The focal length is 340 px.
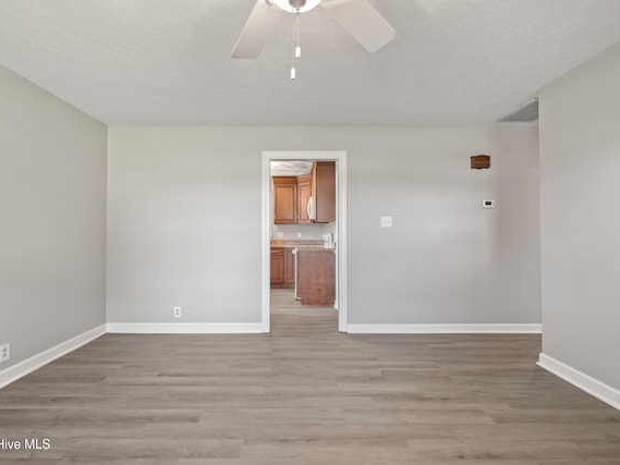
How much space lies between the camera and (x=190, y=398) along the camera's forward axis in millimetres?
2349

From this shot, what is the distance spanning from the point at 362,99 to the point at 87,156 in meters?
2.86

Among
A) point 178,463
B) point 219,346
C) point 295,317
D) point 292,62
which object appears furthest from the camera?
point 295,317

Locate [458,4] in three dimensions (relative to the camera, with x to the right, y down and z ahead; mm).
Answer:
(809, -1245, 1896)

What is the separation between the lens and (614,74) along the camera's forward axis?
7.73 ft

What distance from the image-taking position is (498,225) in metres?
4.00

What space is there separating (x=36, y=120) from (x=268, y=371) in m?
2.86

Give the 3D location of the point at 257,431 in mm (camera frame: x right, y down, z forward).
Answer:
(-302, 1147, 1961)

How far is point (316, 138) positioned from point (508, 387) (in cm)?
298

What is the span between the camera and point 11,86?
2.56 metres

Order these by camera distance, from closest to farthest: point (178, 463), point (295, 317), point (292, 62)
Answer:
1. point (178, 463)
2. point (292, 62)
3. point (295, 317)

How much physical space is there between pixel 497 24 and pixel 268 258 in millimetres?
2930

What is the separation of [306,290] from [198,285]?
207 cm

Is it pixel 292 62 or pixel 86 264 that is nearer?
pixel 292 62

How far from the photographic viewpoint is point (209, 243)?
3934mm

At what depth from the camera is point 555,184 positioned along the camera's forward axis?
9.40 ft

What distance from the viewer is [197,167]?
12.9 feet

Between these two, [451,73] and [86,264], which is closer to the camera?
[451,73]

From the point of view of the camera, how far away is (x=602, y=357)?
2.44 m

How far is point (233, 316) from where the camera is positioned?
12.9ft

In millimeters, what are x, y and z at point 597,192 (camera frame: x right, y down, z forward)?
(2021, -283, 2466)

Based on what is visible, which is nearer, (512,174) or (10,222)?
(10,222)

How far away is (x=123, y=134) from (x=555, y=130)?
4295 millimetres
